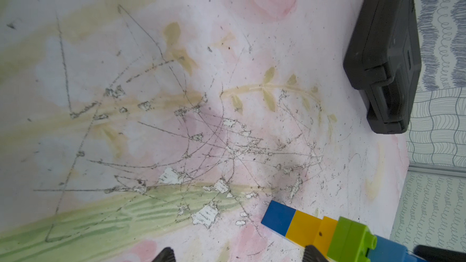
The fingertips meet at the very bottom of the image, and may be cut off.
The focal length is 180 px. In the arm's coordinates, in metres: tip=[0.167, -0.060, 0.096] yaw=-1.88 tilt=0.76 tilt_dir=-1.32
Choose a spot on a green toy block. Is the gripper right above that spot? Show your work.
Green toy block: pixel (347, 241)
Going straight down, the gripper lands at: (179, 208)
Offset right in the picture ≈ 0.086 m
Offset up in the picture ≈ -0.013 m
Picture right, in the arm's axes = (cos(yaw), sin(yaw)) = (cos(-1.88), sin(-1.88)) = (-0.304, -0.953)
Picture up, in the arm's axes = (-sin(yaw), cos(yaw)) = (0.953, -0.304)
Move = offset right × picture right + offset up × picture up = 0.086 × (-0.304, -0.953) + (-0.013) × (0.953, -0.304) = (-0.039, -0.078) m
New position = tip + move = (0.167, -0.060) + (-0.039, -0.078) = (0.128, -0.138) m
Length of the move = √((-0.039)² + (-0.078)²) = 0.087 m
Lined up (within 0.02 m)? 0.087 ≥ 0.02, so no
